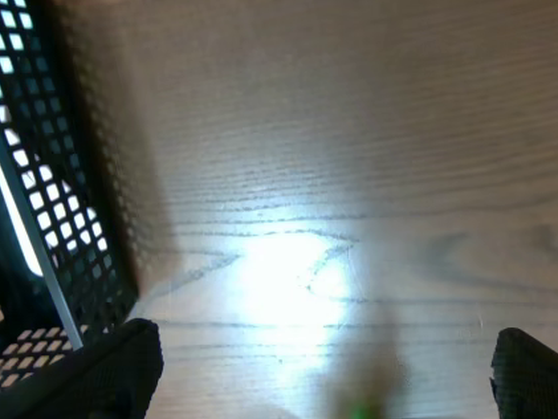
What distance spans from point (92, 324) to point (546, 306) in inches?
12.32

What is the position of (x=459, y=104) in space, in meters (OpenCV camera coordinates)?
(0.113, -0.066, 0.257)

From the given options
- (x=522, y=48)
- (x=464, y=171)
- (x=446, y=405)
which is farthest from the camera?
(x=446, y=405)

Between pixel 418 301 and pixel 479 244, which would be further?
pixel 418 301

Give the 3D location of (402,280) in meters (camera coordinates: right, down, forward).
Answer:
(0.090, 0.052, 0.307)

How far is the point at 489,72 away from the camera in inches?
9.75

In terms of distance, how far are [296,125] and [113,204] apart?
0.148m

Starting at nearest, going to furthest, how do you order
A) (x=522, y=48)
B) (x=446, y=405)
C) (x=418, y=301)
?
(x=522, y=48)
(x=418, y=301)
(x=446, y=405)

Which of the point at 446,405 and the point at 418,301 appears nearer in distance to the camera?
the point at 418,301

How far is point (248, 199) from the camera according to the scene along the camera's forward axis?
12.08 inches

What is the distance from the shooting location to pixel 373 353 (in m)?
0.335

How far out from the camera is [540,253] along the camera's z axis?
0.281 metres

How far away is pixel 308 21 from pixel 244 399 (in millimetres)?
303

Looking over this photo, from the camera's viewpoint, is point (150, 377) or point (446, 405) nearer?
point (150, 377)

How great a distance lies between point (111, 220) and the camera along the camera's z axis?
1.082ft

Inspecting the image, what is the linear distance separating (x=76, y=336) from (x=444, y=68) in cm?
27.2

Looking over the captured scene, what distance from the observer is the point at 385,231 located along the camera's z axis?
0.973 ft

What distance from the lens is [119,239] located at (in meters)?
0.336

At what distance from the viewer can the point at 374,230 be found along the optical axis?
0.298 m

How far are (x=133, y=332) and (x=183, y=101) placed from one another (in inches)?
8.78

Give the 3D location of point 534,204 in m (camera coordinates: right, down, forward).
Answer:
(0.171, -0.003, 0.270)

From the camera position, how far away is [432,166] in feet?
0.900

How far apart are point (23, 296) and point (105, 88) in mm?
182
